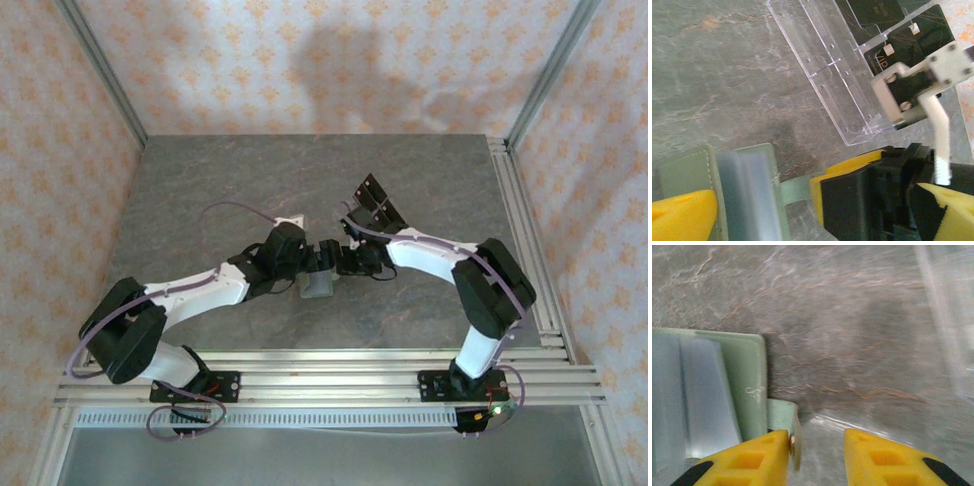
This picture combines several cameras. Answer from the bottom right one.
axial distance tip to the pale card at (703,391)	26 mm.
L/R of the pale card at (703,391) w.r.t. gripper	Left.
